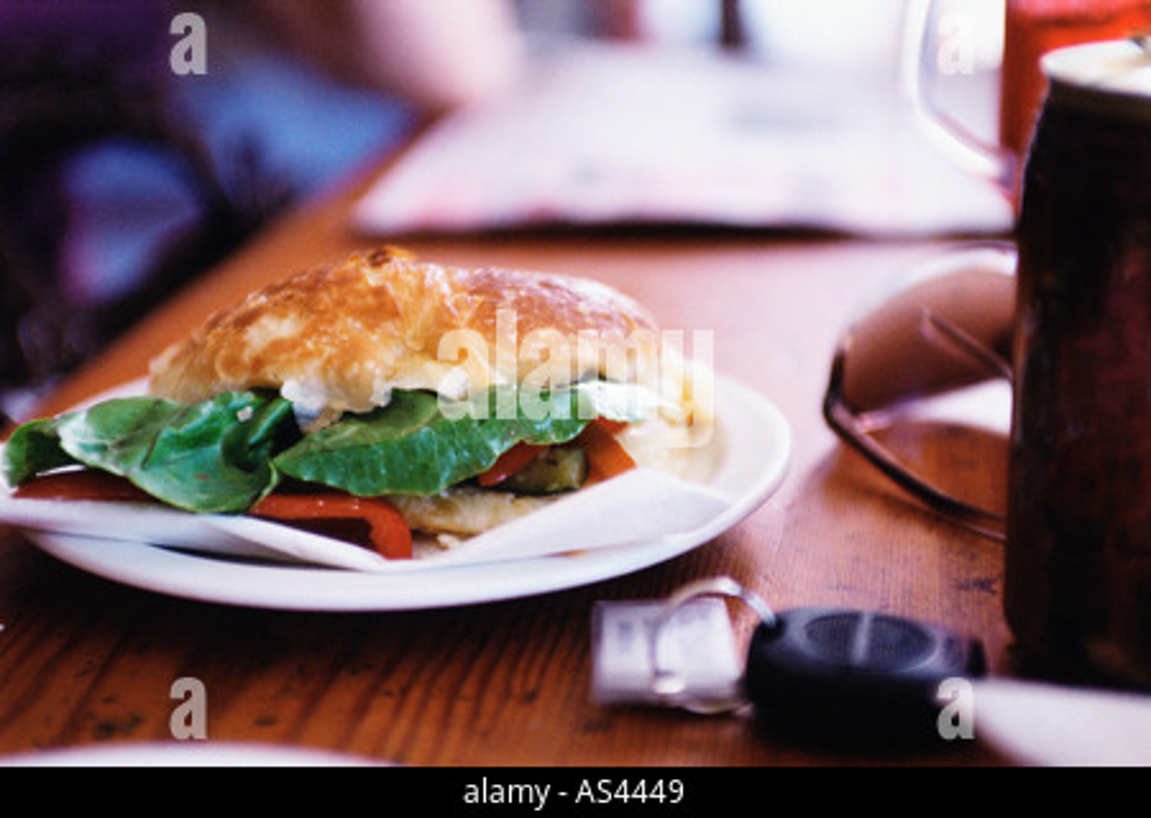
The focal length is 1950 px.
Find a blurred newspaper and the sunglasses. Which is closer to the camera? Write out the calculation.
Blurred newspaper: at (679, 154), depth ~ 85.2 cm
Sunglasses: at (927, 361), depth ~ 52.1 cm
Depths: 52.1 < 85.2
Closer: sunglasses
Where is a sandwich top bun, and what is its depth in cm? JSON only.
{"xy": [443, 356], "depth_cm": 43.7}
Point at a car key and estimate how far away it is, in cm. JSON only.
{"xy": [837, 671], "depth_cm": 34.6}
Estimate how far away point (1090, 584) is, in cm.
35.5
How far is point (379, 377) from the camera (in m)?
0.434
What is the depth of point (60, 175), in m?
0.962
